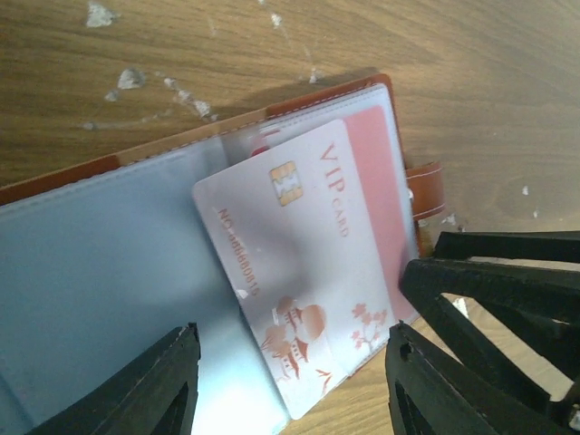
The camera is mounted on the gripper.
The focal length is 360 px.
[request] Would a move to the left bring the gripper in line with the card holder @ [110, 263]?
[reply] yes
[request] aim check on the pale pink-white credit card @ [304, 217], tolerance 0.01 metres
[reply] no
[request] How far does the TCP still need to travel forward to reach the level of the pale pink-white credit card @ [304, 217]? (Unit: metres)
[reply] approx. 0.026 metres
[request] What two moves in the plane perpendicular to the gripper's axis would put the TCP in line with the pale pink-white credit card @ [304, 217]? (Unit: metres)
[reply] right 0.004 metres, then up 0.027 metres
